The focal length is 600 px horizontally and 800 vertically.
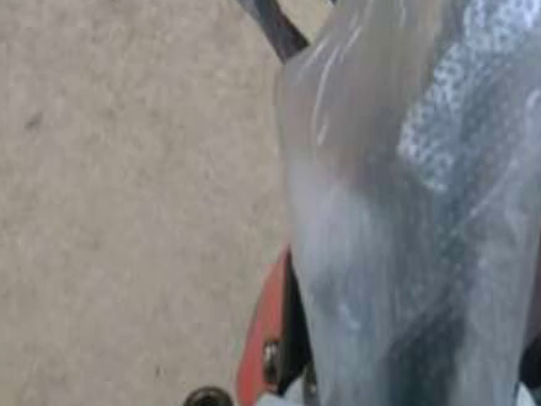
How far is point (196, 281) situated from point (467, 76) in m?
0.379

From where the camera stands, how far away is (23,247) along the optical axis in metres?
0.431

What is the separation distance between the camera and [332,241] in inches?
3.60

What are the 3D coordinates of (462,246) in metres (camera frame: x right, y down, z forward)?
(0.025, 0.004, 0.076)

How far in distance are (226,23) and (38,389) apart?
0.256m

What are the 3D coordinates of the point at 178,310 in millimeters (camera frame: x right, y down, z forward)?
(-64, 58, 434)

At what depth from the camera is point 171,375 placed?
16.53 inches

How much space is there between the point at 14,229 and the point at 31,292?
37mm

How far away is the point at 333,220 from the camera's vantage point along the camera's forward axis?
9.2 cm

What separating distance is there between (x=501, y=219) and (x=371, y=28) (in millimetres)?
30

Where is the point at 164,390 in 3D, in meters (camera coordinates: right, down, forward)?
(-0.072, 0.097, 0.417)

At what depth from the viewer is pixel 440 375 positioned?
79mm

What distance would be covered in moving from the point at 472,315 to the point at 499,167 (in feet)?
0.049

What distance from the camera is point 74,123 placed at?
46.2 cm

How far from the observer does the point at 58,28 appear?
19.06 inches

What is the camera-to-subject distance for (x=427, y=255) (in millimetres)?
76

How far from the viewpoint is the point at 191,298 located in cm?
43.8
